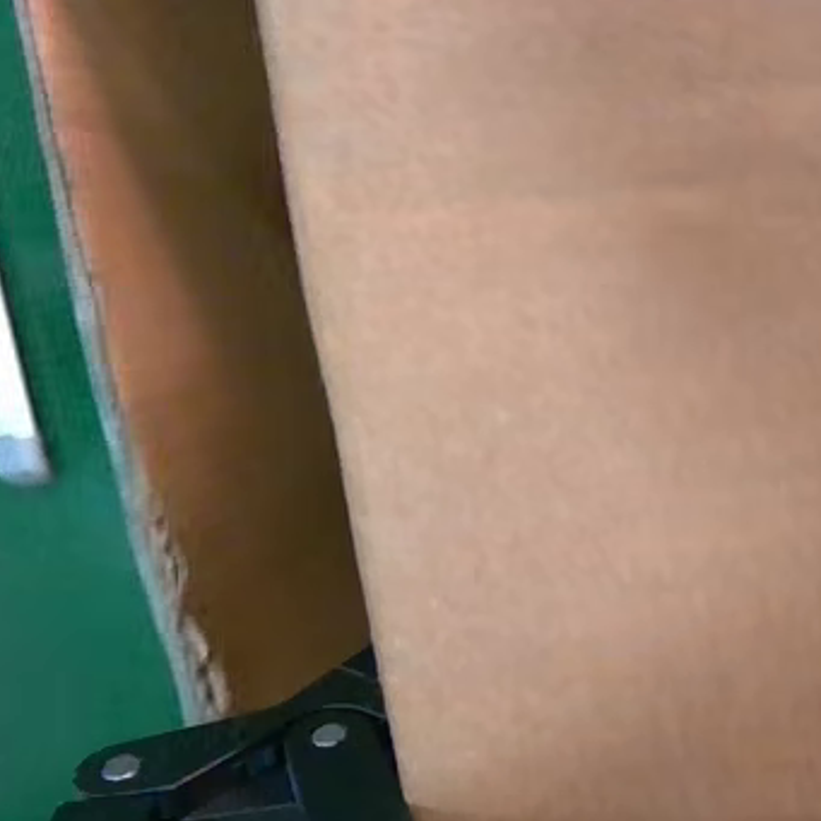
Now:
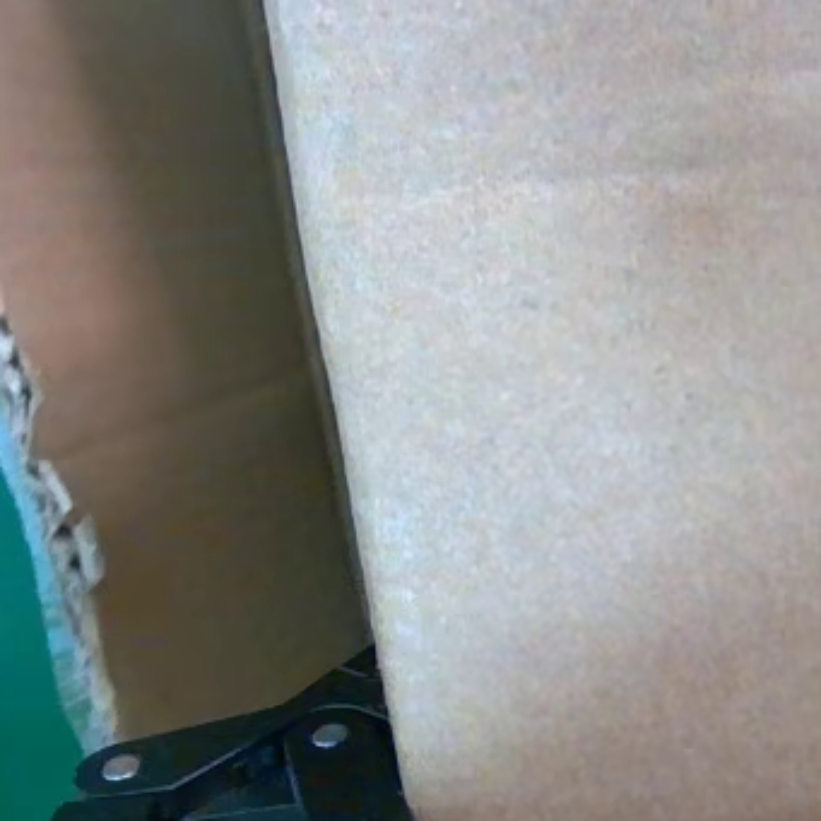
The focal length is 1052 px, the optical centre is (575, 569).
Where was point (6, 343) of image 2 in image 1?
[154, 538]
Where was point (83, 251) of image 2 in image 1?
[203, 461]
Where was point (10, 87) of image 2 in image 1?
[153, 351]
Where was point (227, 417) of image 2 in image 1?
[308, 572]
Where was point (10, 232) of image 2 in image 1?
[156, 456]
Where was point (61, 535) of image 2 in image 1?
[194, 678]
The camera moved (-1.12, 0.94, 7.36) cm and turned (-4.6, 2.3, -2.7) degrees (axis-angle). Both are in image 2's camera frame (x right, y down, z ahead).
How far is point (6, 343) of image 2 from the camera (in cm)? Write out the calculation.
Match in image 1: (154, 538)
Lens distortion: small
Corrected for the turn = (154, 538) rotated by (4.6, -2.3, 2.7) degrees = (105, 430)
Parallax in x = 105 - 6 = 99 px
Pixels from centre = 105 - 575 = -470 px
Depth = (focal length * move right - pixels from centre * move ahead) / parallax = (1052 * (-1.12) - (-470) * 7.36) / 99 = (-1178.24 - (-3459.2)) / 99 = 2280.96 / 99 = 23.0 cm
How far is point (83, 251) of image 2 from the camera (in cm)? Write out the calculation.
Match in image 1: (203, 461)
Lens distortion: small
Corrected for the turn = (203, 461) rotated by (4.6, -2.3, 2.7) degrees = (158, 353)
Parallax in y = 353 - 251 = 102 px
Pixels from centre = 353 - 569 = -216 px
Depth = (focal length * move down - pixels from centre * move ahead) / parallax = (1052 * 0.94 - (-216) * 7.36) / 102 = (988.88 - (-1589.76)) / 102 = 2578.64 / 102 = 25.3 cm
